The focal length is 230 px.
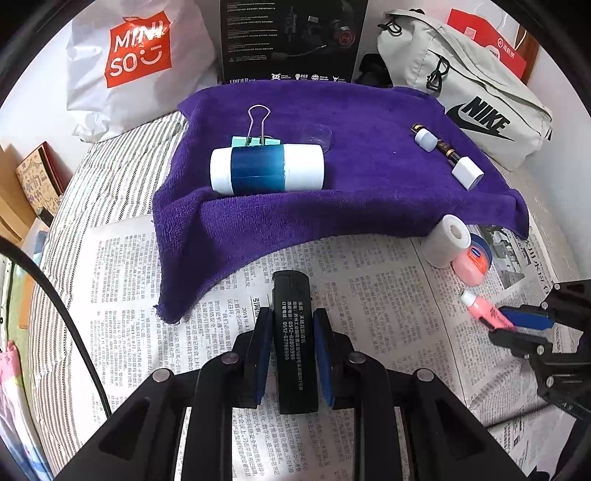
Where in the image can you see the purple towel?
(369, 192)

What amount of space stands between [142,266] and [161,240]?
5.9 cm

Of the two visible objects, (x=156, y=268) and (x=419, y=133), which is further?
(x=419, y=133)

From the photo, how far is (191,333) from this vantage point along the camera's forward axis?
0.387 feet

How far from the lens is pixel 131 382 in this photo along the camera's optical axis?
9.6 cm

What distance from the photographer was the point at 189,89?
0.226 m

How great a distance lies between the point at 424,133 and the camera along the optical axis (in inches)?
7.94

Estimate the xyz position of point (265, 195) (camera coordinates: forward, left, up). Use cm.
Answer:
(11.9, 1.4, 3.3)

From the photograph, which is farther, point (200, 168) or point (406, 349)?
point (200, 168)

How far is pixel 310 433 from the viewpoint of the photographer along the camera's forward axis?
9.3 centimetres

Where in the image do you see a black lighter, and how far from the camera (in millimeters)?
(293, 340), 110 millimeters

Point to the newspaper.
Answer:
(369, 296)

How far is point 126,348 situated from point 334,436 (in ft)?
0.435

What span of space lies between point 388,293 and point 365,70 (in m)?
0.441

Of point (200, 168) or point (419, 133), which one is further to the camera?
point (419, 133)

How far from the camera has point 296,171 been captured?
13.7 centimetres

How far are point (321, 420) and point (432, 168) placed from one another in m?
0.252

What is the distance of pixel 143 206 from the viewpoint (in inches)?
6.45

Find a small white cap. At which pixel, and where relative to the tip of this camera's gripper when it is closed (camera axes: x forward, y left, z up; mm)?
(425, 139), offset (73, -155, 170)

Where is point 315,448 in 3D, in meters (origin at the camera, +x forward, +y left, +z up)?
(0.089, -0.013, -0.102)

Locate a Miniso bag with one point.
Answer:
[136,59]

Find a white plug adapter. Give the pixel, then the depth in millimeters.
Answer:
(467,172), 179 millimeters

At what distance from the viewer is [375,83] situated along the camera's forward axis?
306 millimetres
